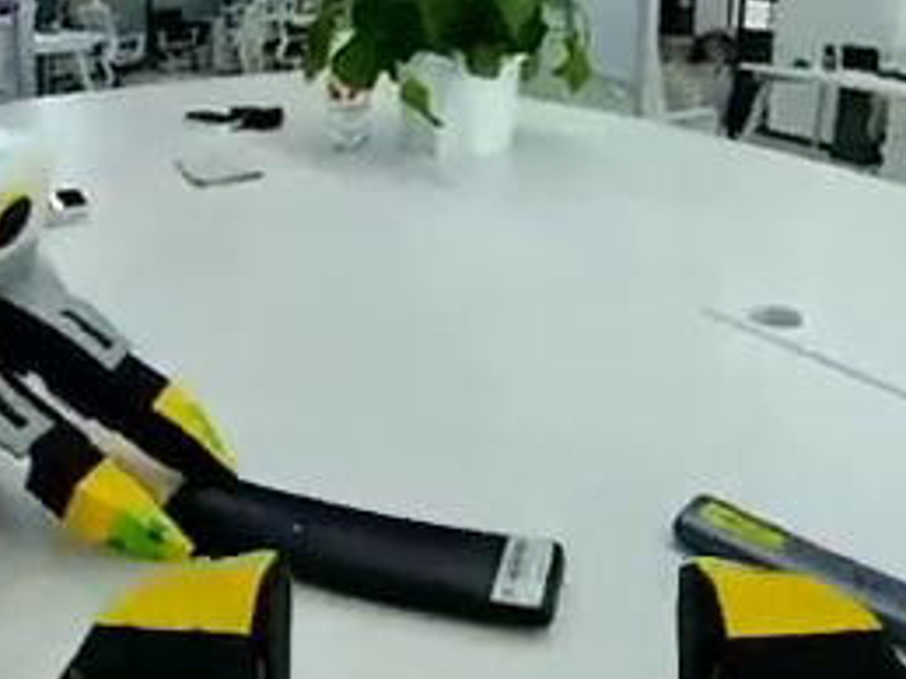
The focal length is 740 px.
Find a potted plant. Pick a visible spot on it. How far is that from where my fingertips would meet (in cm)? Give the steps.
Where the fingertips would meet: at (530, 537), depth ≈ 12.8 cm
Potted plant: at (449, 8), depth ≈ 74.7 cm
Forward = object depth − fingertip depth = 74.7 − 12.8 = 61.9 cm
Right of the fingertips ≈ -3.1 cm
Down from the fingertips ≈ -29.3 cm
Straight-line distance = √(forward² + right² + down²) = √(61.9² + (-3.1)² + (-29.3)²) = 68.6 cm
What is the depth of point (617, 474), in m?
0.30
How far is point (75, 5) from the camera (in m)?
5.17
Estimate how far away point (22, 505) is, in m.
0.25
